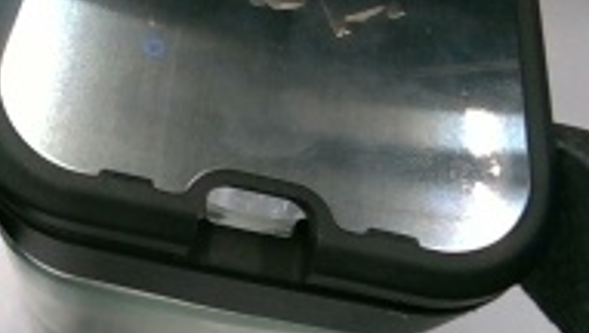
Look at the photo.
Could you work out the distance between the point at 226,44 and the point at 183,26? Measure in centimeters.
~0.7 cm
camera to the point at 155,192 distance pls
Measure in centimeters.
~6.9 cm
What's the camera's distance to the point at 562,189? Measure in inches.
~3.6 in
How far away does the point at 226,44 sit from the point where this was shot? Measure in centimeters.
~9.3 cm
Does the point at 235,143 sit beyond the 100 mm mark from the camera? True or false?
False
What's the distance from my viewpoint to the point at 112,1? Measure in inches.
~3.1 in
